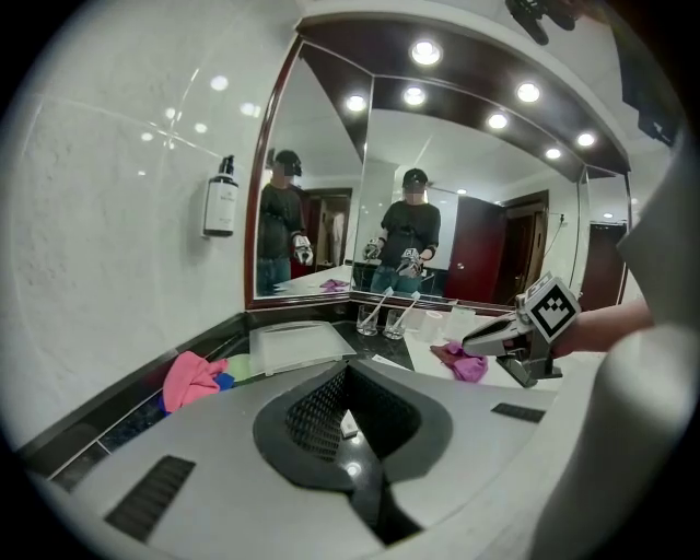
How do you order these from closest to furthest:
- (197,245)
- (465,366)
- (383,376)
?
(383,376), (197,245), (465,366)

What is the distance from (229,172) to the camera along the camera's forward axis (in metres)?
0.255

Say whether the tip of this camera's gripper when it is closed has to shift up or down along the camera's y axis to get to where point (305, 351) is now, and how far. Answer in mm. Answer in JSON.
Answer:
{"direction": "down", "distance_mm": 143}

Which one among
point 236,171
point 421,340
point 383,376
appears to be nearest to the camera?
point 383,376

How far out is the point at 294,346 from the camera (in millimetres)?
417

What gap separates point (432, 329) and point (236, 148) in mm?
836

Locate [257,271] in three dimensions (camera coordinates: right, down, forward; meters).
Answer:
(-0.260, -0.016, 0.458)

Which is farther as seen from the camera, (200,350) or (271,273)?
(271,273)

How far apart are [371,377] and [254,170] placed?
526 millimetres

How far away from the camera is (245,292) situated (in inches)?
17.28

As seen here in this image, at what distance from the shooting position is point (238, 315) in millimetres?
429

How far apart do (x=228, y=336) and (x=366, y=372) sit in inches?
18.34

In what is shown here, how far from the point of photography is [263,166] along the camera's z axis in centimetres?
38.9

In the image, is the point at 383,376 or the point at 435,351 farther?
the point at 435,351

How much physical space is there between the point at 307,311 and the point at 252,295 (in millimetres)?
201

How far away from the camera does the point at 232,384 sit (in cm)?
27.8

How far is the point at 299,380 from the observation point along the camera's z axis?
7.8 centimetres

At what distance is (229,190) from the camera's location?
0.837 ft

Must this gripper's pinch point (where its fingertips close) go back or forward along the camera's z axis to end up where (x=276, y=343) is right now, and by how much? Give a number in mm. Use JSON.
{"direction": "forward", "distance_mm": 301}

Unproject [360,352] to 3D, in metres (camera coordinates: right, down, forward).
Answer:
(0.048, 0.236, 0.486)

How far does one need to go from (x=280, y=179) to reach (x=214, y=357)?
0.527 metres

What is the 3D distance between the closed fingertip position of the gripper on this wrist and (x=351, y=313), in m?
0.578

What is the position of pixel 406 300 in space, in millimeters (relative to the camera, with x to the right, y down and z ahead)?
(242, 91, 626)

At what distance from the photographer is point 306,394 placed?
0.213 ft

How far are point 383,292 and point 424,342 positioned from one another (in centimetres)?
25.3

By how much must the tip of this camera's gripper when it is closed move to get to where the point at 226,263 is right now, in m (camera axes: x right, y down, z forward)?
(-0.307, -0.089, 0.256)

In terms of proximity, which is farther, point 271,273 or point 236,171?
point 271,273
